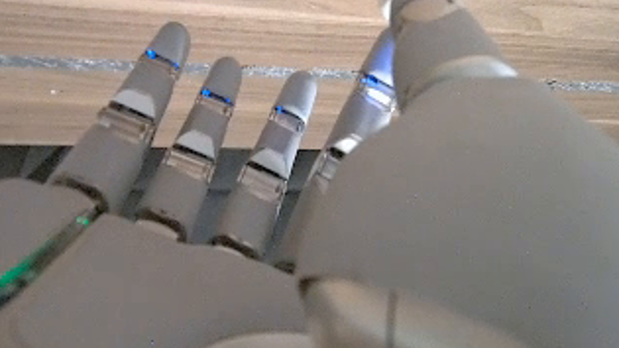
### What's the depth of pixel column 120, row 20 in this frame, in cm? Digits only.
21.4

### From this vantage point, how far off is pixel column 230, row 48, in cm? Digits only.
25.5

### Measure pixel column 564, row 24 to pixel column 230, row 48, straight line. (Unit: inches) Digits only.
7.5

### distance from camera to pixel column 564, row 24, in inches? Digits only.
10.4

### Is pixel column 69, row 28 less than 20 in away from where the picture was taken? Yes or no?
Yes.

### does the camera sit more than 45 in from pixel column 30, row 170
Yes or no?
No.

